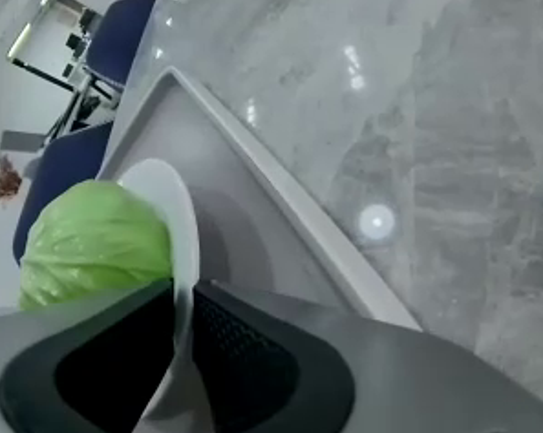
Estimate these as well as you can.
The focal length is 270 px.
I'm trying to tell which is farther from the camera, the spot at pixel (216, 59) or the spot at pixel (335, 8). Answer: the spot at pixel (216, 59)
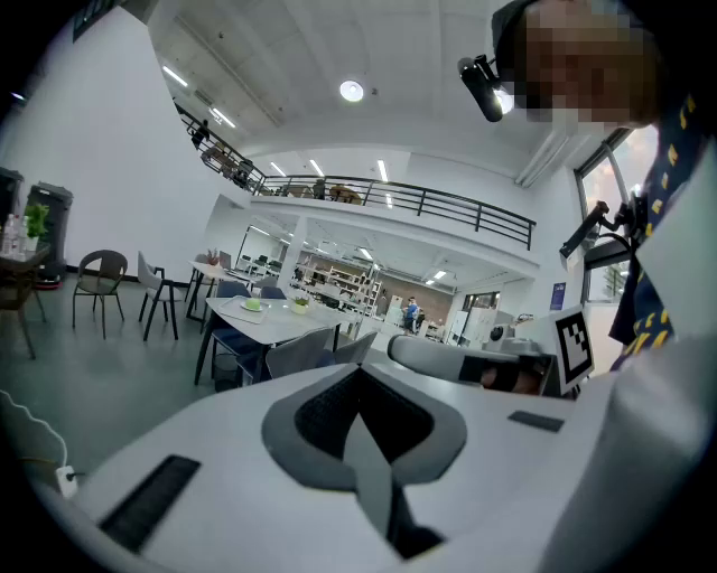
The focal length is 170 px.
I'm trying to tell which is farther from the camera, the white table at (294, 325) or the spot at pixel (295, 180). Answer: the spot at pixel (295, 180)
